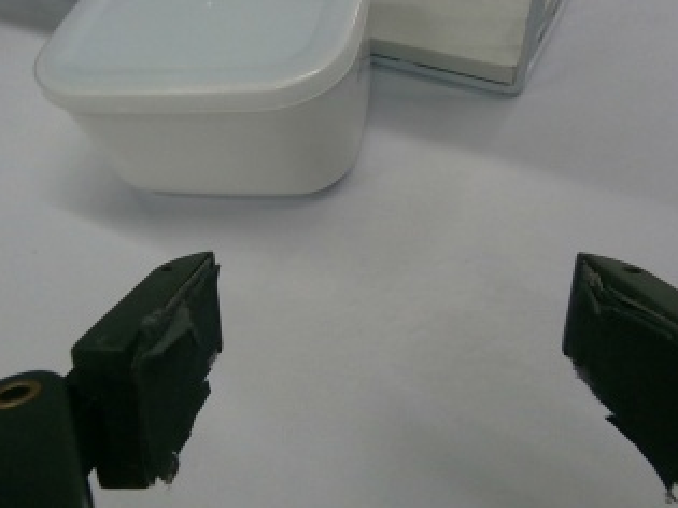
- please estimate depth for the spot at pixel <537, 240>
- About 18.5cm
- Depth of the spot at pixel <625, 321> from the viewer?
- About 7.5cm
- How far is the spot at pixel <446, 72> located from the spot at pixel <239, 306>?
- About 15.6cm
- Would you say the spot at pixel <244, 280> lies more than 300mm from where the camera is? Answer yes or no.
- No
